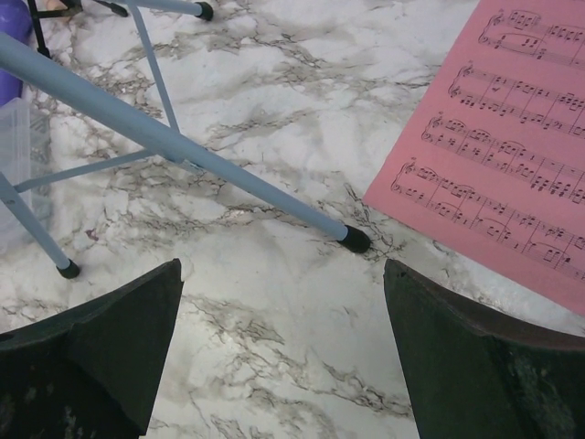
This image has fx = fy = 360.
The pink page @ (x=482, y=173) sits 0.222 m from the gripper's fingertips.
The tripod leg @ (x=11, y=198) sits 0.288 m from the gripper's fingertips.
